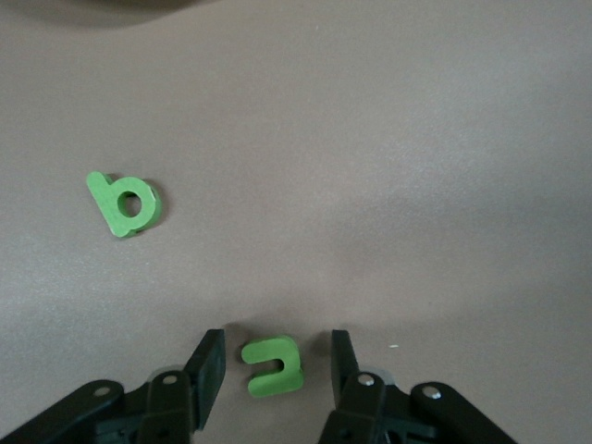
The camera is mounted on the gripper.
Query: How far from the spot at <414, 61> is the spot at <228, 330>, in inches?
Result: ~6.0 inches.
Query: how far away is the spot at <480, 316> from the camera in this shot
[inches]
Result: ~6.4 inches.
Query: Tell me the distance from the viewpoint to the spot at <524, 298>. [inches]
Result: ~6.4 inches.
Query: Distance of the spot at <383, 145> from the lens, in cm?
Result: ~16.8 centimeters.
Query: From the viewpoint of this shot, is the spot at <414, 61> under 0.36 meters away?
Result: Yes.
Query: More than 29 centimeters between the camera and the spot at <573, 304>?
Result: No.
